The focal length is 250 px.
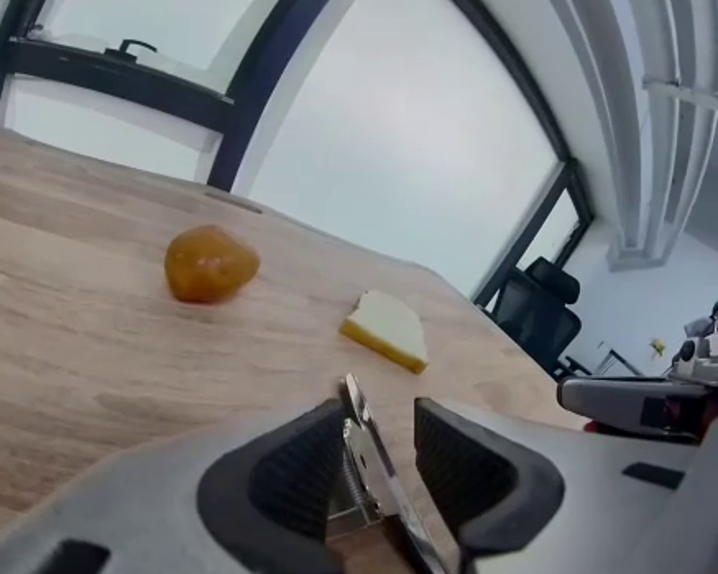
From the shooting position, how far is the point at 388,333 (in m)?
0.290

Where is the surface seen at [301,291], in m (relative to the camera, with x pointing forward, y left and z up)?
(0.315, 0.074, -0.006)

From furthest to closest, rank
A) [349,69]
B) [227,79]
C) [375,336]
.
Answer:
[349,69] > [227,79] > [375,336]

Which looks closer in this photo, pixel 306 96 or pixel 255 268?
pixel 255 268

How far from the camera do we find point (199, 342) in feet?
0.579

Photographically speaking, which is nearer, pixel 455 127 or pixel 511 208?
pixel 455 127

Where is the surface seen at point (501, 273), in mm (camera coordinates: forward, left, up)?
(1546, -982, 87)

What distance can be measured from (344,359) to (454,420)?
180 millimetres

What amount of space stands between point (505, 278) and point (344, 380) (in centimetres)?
144.0

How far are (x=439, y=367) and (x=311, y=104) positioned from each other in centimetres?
85.8

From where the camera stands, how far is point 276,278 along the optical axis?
12.29 inches

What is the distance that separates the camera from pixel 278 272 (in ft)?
1.073

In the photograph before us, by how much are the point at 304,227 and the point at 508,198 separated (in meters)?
1.303

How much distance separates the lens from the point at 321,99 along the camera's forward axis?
0.705 m

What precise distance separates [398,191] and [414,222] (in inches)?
7.48

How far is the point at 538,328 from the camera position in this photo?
114.5 centimetres

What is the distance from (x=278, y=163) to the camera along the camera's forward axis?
784mm

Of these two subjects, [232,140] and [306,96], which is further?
[306,96]

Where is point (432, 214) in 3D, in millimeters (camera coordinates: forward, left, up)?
(1144, -359, 354)

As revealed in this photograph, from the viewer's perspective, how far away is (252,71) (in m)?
0.518

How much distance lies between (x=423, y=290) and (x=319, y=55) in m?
0.808

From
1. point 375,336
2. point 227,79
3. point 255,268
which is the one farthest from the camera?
point 227,79

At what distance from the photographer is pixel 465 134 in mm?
949
